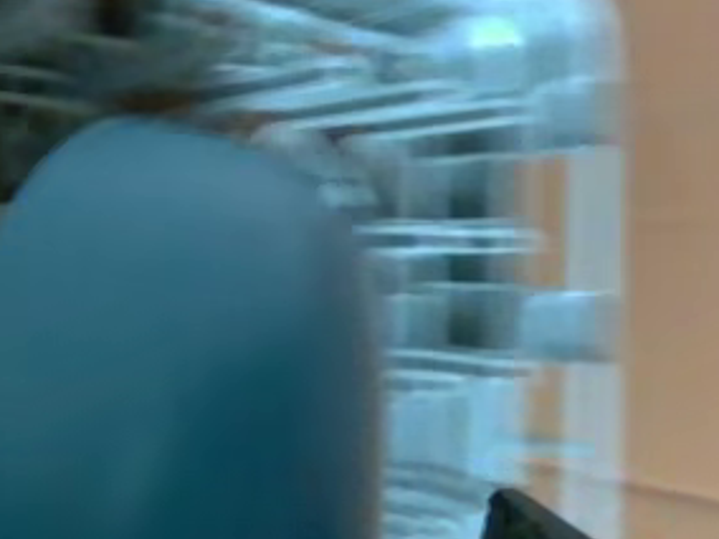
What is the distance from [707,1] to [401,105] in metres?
0.198

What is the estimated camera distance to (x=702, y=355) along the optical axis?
0.479 metres

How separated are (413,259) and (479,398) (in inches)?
2.78

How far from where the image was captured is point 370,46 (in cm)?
34.9

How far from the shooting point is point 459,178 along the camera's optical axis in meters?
0.394

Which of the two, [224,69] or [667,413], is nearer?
[224,69]

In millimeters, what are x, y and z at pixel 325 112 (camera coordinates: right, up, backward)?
(-15, 66, -348)

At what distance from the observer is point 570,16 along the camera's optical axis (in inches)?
14.69

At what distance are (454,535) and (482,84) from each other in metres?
0.204

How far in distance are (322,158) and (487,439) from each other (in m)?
0.149

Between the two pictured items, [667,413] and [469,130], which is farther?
[667,413]

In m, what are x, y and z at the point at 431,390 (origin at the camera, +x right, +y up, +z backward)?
(0.031, -0.055, -0.390)

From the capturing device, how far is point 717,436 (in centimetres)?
47.7

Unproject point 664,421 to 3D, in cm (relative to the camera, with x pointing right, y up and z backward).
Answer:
(16.2, -8.3, -49.3)

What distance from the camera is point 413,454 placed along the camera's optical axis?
39.0 cm

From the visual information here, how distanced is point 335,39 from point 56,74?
120 millimetres

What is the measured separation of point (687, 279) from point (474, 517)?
0.184m

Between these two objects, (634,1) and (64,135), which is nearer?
(64,135)

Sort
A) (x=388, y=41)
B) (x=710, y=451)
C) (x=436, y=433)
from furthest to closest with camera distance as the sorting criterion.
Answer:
(x=710, y=451) → (x=436, y=433) → (x=388, y=41)

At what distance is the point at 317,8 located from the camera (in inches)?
12.65

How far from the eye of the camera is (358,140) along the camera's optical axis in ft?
1.184

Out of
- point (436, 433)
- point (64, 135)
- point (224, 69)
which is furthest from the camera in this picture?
point (436, 433)

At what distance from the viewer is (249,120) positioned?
0.328 m
